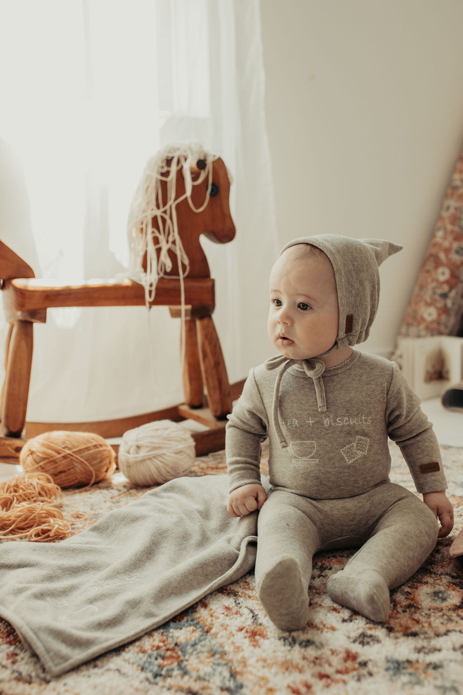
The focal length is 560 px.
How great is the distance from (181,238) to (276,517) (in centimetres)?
88

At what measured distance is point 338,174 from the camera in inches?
92.1

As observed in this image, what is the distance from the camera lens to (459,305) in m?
2.33

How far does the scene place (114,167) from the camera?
1.76 meters

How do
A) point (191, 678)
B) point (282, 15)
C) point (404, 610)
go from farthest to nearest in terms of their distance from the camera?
point (282, 15), point (404, 610), point (191, 678)

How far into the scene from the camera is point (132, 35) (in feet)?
5.69

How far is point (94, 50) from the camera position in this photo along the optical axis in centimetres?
168

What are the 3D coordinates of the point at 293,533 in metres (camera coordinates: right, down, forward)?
(0.09, 0.27, 0.80)

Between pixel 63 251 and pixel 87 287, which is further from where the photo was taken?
pixel 63 251

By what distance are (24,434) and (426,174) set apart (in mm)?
2053

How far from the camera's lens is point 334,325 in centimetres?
87

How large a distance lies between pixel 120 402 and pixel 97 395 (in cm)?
9

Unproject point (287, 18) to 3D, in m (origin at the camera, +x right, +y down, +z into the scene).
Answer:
(0.21, -1.25, 2.12)

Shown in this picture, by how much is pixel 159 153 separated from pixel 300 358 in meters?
0.80

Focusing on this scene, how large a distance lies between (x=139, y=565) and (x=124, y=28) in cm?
159

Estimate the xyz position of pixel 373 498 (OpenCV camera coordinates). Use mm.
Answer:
(228, 242, 895)

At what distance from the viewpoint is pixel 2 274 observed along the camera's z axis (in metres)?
1.38

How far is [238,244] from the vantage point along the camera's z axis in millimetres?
2018

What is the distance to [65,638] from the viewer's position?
0.67m

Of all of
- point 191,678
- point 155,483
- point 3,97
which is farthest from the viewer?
point 3,97

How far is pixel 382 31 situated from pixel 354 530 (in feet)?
7.20

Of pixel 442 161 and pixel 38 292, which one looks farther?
pixel 442 161
